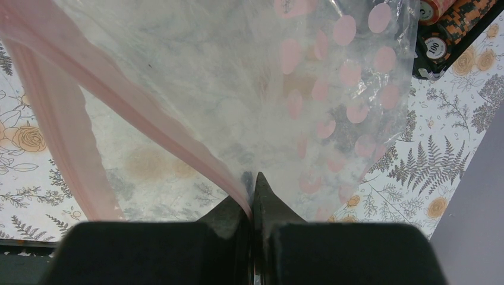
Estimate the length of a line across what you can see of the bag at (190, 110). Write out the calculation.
True size ≈ 43.2 cm
Endpoints: (33, 110), (405, 110)
Apparent size = 405 − 33 = 372 px
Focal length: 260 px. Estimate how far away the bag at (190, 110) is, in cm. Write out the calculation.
Distance from the camera = focal length × true size / apparent size = 260 × 43.2 / 372 = 30.2 cm
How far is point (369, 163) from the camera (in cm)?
36.5
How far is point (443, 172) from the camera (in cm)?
41.2
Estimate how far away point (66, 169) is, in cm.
26.2
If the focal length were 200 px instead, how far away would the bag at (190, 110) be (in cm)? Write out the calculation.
Distance from the camera = focal length × true size / apparent size = 200 × 43.2 / 372 = 23.2 cm
